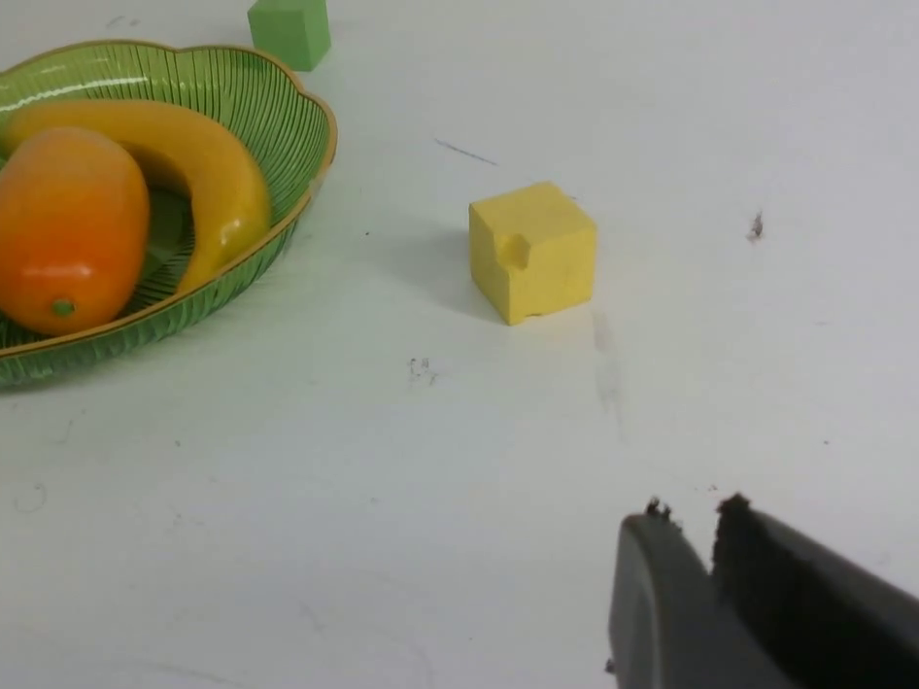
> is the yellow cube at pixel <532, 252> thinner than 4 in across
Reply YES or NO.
YES.
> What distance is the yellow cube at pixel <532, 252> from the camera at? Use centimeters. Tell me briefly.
The yellow cube at pixel <532, 252> lies at roughly 30.7 cm from the camera.
